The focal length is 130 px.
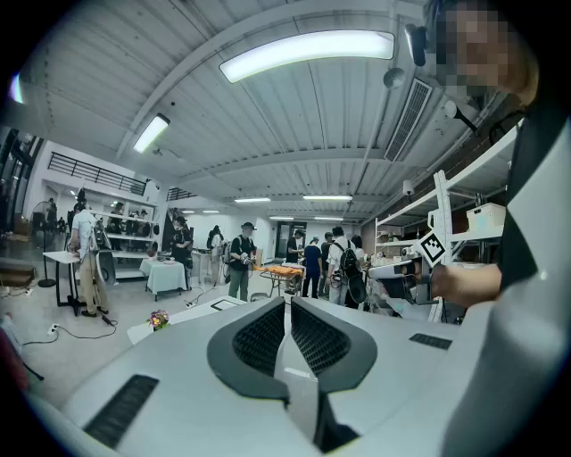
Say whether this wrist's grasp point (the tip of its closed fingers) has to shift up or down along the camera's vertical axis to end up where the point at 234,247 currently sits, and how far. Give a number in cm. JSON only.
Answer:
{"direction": "down", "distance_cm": 23.5}

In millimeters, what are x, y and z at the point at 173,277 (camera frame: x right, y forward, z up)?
(-2101, 2029, -893)

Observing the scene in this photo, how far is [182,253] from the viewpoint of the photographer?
242.2 centimetres

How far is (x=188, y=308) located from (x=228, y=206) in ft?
12.167

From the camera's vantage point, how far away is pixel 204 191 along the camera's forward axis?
13.914 ft

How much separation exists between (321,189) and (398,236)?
7.891 ft

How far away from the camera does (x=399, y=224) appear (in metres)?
2.303

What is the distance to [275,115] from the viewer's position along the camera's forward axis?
1.474 metres

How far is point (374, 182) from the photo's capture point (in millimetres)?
2842

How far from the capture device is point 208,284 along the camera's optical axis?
312.9 cm

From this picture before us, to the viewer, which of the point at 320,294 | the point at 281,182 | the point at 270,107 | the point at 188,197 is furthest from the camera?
the point at 188,197

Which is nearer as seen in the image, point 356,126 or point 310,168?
point 356,126

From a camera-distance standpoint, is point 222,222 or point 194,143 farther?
point 222,222

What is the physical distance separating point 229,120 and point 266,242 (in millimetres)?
3684

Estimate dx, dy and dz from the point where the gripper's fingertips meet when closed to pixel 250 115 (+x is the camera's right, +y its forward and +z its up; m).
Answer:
(-0.483, 1.360, 1.595)

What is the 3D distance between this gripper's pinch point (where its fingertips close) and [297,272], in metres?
2.006

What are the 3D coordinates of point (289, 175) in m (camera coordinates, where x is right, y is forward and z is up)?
(0.096, 3.129, 1.316)

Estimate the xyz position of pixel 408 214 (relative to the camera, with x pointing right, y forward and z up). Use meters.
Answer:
(1.795, 1.571, 0.221)

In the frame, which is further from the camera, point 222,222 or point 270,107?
point 222,222

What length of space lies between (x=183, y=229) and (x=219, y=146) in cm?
185.5

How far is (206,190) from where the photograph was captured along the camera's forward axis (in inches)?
169.06

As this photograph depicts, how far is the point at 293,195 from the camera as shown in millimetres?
4321

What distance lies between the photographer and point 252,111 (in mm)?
1393

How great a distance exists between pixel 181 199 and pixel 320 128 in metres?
5.696

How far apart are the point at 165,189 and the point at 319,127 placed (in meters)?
4.135

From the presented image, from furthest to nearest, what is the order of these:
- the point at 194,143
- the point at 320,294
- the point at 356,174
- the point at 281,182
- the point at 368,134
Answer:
the point at 281,182
the point at 320,294
the point at 356,174
the point at 194,143
the point at 368,134

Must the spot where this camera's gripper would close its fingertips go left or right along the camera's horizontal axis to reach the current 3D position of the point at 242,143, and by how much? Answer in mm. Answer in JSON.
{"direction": "left", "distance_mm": 763}
